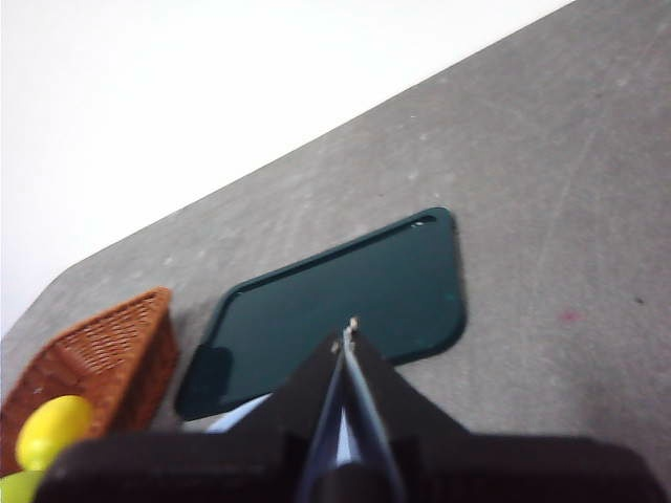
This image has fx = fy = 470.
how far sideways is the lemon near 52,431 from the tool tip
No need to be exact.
left 9 inches
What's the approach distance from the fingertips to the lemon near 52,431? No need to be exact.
8 inches
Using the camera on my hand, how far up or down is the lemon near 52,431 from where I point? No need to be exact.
down 8 inches
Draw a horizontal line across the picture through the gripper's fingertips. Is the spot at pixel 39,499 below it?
yes
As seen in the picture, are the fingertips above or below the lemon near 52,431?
above
